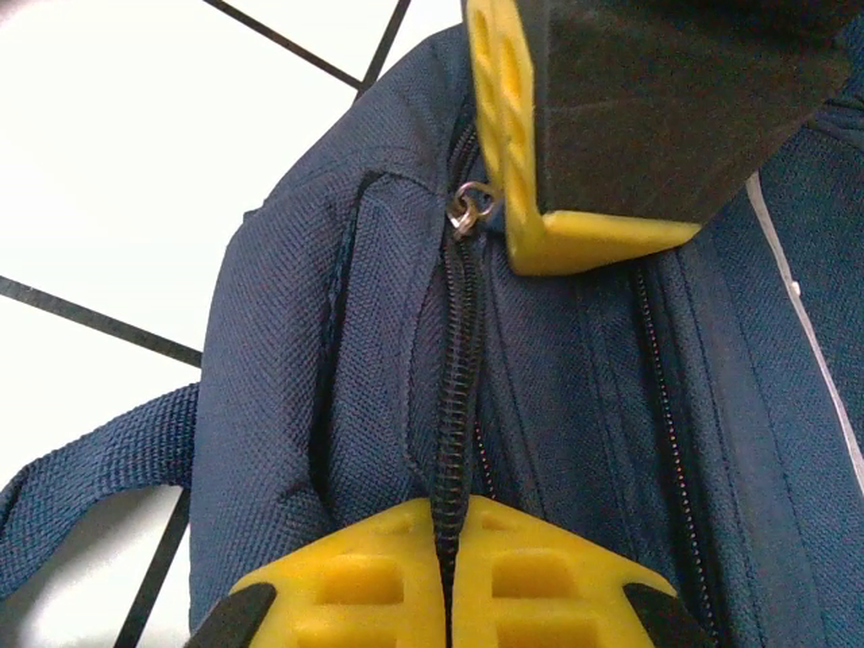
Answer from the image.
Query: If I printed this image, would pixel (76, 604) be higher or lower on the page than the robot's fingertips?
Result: Lower.
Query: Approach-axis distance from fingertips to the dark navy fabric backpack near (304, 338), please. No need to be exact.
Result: 2 centimetres.
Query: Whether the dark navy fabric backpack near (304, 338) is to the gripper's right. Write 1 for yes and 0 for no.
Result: 0
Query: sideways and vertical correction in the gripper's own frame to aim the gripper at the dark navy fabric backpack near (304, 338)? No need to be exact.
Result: 3 centimetres to the left and 3 centimetres up.
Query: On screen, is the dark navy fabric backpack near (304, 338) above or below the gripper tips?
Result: Above.
